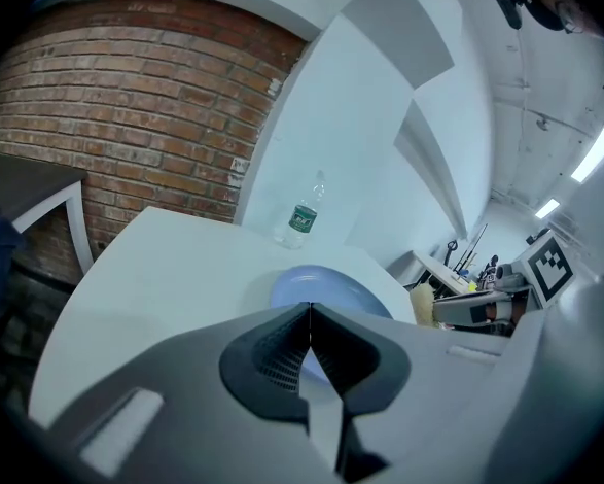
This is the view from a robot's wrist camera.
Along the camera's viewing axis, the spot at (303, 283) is 30.1 cm out.
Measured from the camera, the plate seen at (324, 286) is 32.4 cm away.
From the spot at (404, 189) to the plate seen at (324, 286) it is 100.9 cm.
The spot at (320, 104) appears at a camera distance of 31.6 cm.
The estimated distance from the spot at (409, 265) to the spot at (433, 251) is 80.5 cm.
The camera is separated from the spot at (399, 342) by 4.3 cm.
